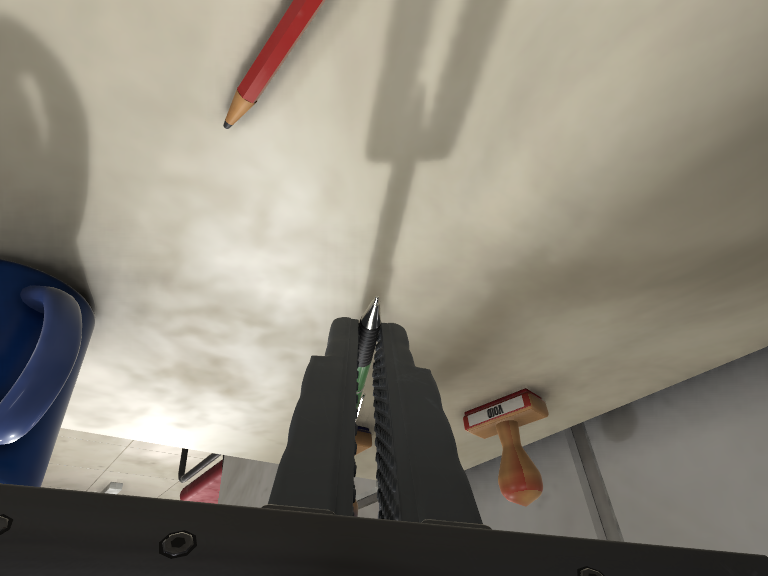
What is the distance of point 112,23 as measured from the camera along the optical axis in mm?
145

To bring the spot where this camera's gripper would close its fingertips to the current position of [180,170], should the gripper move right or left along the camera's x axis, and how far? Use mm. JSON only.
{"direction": "left", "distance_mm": 73}

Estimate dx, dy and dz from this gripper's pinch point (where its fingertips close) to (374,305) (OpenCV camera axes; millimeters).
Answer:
(4, -19, -23)

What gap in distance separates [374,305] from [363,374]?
5.7 cm

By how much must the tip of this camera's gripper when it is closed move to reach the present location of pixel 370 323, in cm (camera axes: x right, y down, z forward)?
(0.2, -1.1, -1.5)

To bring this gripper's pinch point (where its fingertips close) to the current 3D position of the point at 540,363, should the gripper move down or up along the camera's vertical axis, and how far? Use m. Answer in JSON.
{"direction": "down", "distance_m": 0.028}

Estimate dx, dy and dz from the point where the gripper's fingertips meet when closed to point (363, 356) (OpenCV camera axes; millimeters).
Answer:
(-1, 5, 7)

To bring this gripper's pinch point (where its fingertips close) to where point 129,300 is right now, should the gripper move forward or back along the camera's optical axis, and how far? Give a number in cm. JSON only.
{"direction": "forward", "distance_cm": 4.4}

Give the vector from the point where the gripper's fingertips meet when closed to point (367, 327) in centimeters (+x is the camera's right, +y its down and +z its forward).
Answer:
(0.1, -0.9, -1.3)

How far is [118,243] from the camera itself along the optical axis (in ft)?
0.71

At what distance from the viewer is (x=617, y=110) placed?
0.593 feet

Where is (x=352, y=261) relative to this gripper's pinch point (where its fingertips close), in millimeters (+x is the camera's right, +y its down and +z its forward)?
(-8, -39, 32)

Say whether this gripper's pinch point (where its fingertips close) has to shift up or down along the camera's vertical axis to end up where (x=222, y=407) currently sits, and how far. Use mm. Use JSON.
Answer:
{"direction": "down", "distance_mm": 64}

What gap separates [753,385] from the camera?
35.9 cm

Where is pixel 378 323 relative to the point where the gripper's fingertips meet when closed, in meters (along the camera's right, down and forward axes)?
(0.006, -0.011, -0.013)

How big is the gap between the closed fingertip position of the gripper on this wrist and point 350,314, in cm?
6.9

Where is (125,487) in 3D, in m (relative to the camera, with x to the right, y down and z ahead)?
(-1.563, 1.206, 2.875)

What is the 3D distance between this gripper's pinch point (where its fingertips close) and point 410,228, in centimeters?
5.9
